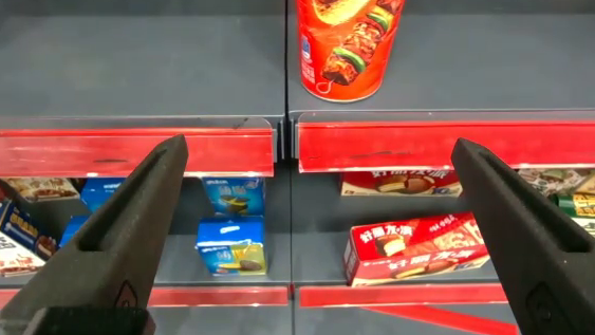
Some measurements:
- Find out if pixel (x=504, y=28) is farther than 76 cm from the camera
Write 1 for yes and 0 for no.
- 0
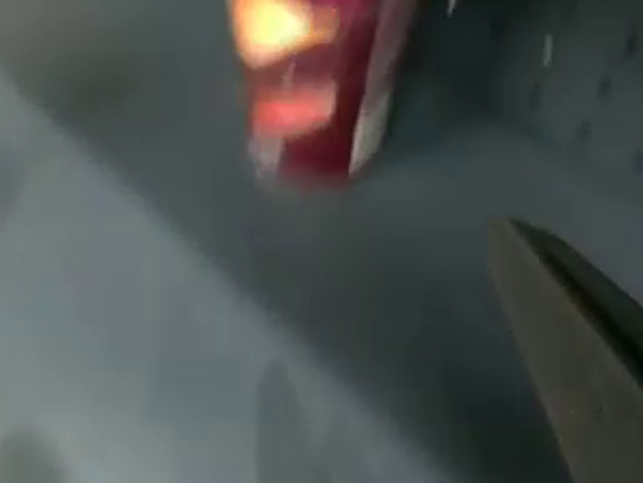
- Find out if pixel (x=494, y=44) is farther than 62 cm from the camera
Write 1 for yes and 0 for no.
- 0
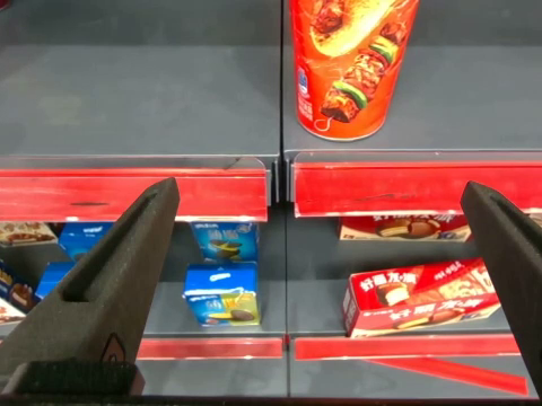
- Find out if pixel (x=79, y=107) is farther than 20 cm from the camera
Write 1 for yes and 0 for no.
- 1
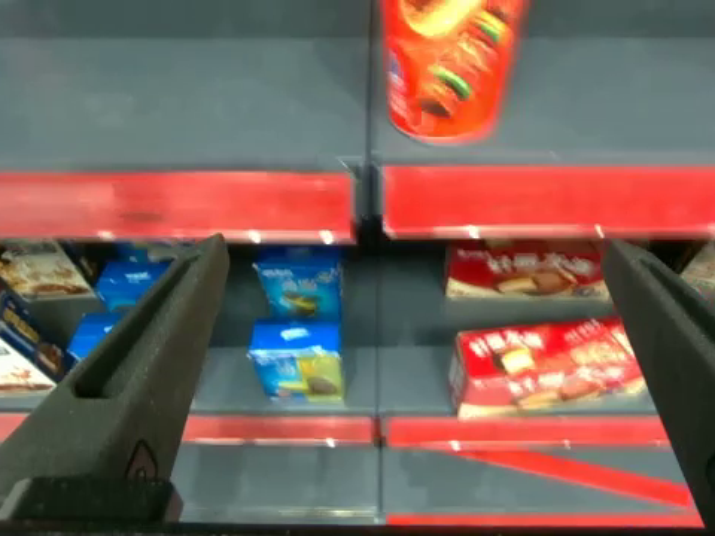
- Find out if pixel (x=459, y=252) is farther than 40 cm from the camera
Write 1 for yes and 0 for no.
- 1
